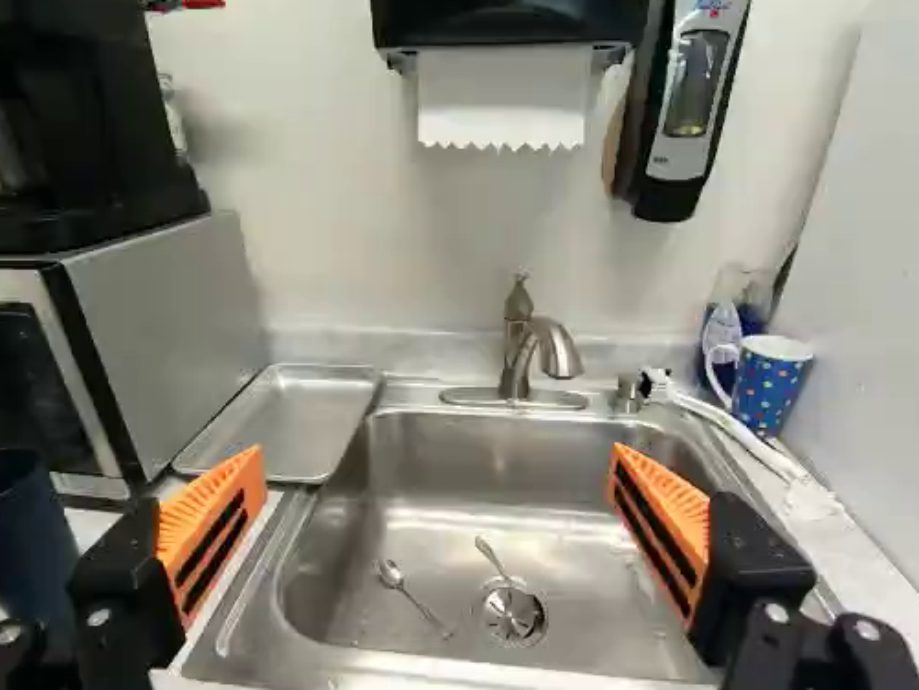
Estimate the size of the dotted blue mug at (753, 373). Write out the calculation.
True size ≈ 13.1 cm
Edges: (733, 414), (772, 335)
Apparent size = sqrt((772 - 733)^2 + (414 - 335)^2) = 88 px
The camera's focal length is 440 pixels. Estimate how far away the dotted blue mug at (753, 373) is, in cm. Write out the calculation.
Depth = focal length * true size / apparent size = 440 * 13.1 / 88 = 65.5 cm
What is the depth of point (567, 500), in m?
0.766
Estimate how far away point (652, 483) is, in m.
0.147
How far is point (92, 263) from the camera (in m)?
0.455
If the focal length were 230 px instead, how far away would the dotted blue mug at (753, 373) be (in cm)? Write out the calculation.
Depth = focal length * true size / apparent size = 230 * 13.1 / 88 = 34.2 cm
